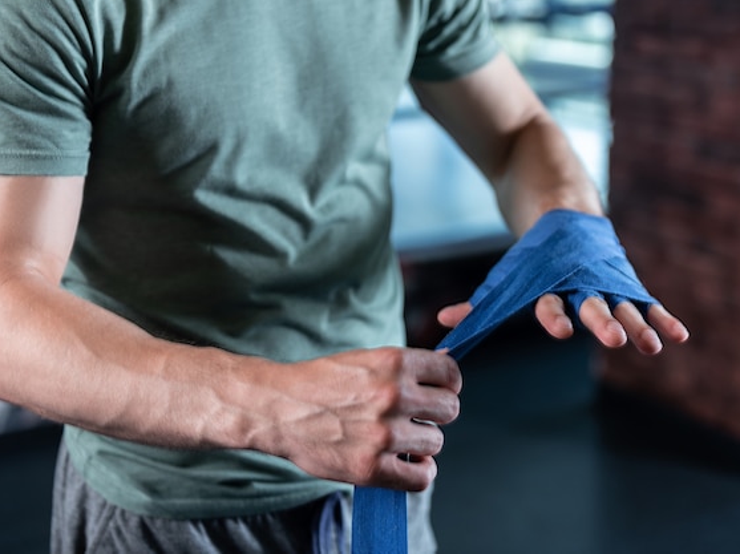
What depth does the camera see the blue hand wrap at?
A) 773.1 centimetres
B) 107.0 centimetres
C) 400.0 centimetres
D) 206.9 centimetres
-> B) 107.0 centimetres
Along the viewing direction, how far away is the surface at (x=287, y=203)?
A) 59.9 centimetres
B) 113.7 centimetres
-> B) 113.7 centimetres
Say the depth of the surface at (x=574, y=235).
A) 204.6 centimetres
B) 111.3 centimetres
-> B) 111.3 centimetres
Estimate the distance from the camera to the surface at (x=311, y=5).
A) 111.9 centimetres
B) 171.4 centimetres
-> A) 111.9 centimetres
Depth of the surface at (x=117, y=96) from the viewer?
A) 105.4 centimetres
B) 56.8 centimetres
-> A) 105.4 centimetres
